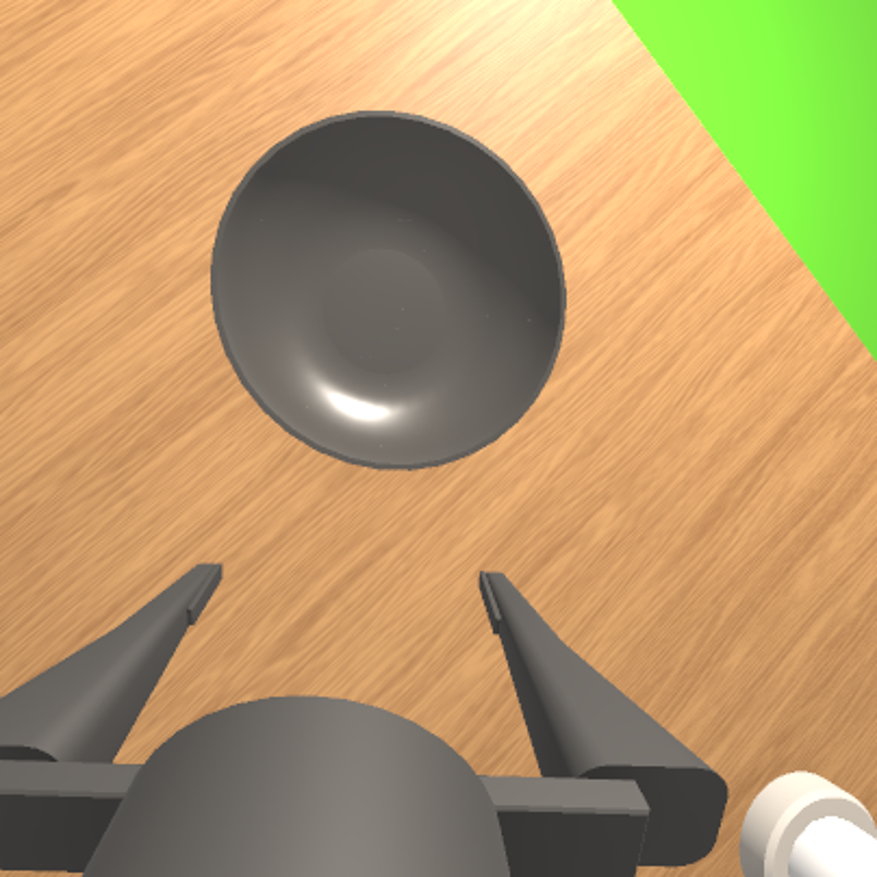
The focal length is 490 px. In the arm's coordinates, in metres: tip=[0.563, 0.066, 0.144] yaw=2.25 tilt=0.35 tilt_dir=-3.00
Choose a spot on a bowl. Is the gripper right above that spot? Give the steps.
Bowl: pixel (387, 289)
Where the gripper would land: (326, 522)
Offset right in the picture ≈ 0.030 m
Offset up in the picture ≈ 0.135 m
Picture right, in the arm's axes = (cos(yaw), sin(yaw)) = (cos(2.25), sin(2.25)) = (-0.628, 0.778)
Picture up, in the arm's axes = (-sin(yaw), cos(yaw)) = (-0.778, -0.628)
Move = offset right × picture right + offset up × picture up = 0.030 × (-0.628, 0.778) + 0.135 × (-0.778, -0.628) = (-0.124, -0.061) m
Target = tip + move = (0.563, 0.066) + (-0.124, -0.061) = (0.439, 0.005) m
Distance to move = √((-0.124)² + (-0.061)²) = 0.138 m
Lined up (within 0.02 m)? 0.138 ≥ 0.02, so no
